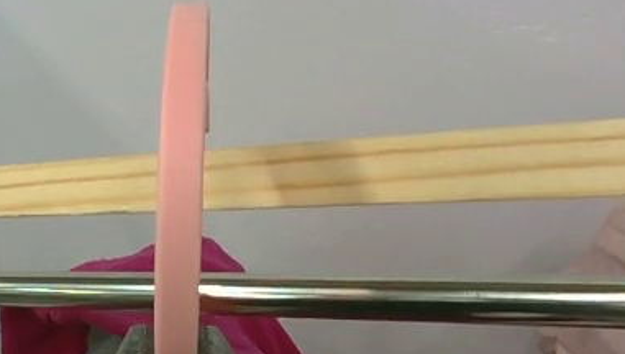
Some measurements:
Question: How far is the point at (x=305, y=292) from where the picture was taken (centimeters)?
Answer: Its depth is about 16.4 centimeters.

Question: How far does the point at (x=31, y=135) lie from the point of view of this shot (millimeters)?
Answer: Looks like 591 millimeters.

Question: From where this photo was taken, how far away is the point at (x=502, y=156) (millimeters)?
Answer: Close to 134 millimeters.

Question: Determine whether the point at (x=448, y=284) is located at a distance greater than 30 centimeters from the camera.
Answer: No.

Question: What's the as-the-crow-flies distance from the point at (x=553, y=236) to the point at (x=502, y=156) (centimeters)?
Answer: ~33.4 centimeters

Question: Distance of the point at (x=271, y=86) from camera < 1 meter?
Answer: Yes.

